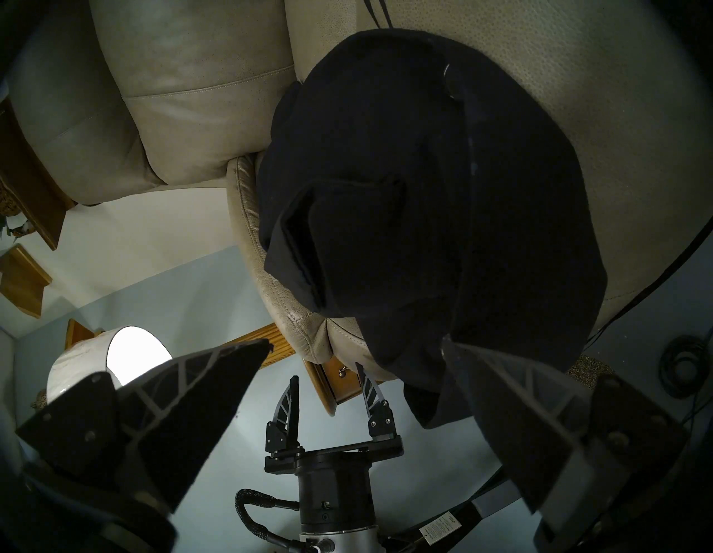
**Question:** how much farther is the spot at pixel (216, 455) compared to the spot at pixel (257, 119)
**Answer:** It's 478mm deeper.

**Question:** the spot at pixel (512, 420) further from lens than the spot at pixel (185, 154)
**Answer:** No

**Question:** What's the z-distance of the spot at pixel (519, 418) from the camera?
**Answer:** Roughly 62mm from the viewpoint.

**Question:** Could you tell me how far apart the spot at pixel (257, 119) and the spot at pixel (193, 359) really are?
**Answer:** It's about 516mm.

**Question:** What's the camera depth reading for the spot at pixel (193, 359)?
**Answer:** 82mm from the camera.

